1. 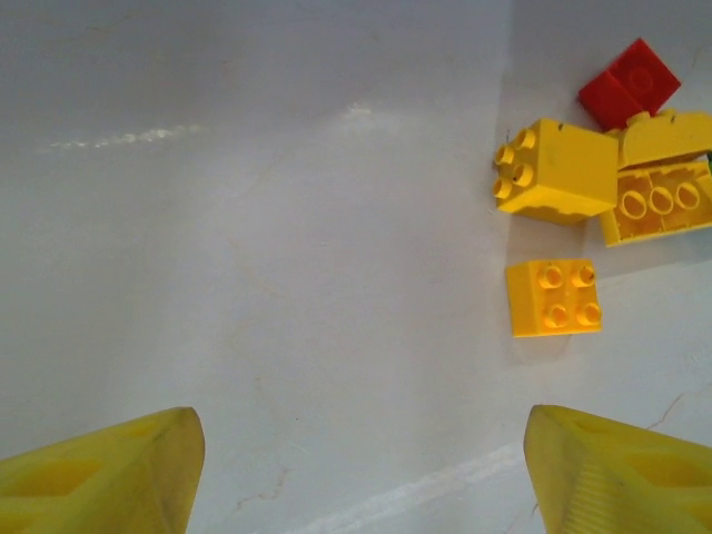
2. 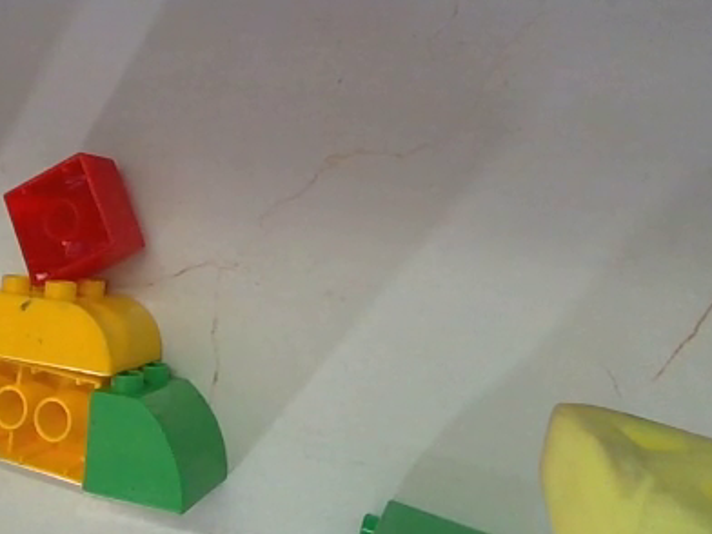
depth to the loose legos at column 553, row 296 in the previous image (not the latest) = 18.1 centimetres
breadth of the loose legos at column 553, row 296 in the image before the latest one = 3.6 centimetres
